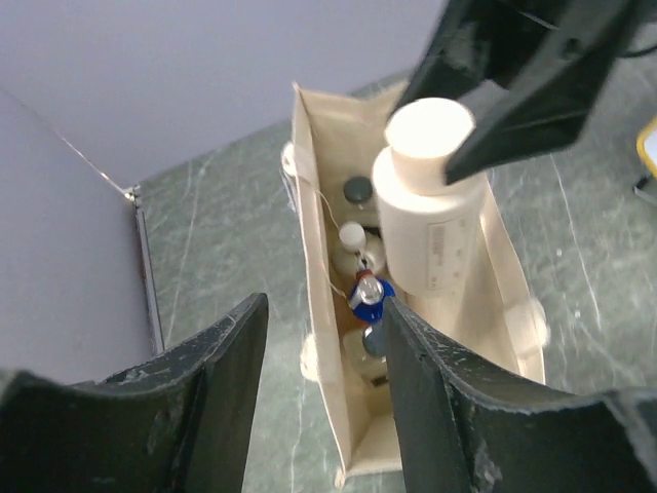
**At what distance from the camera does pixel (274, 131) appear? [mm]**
814 millimetres

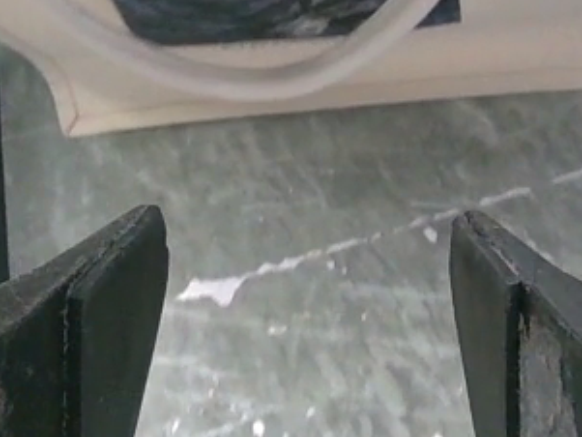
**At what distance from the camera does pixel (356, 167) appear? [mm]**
463 millimetres

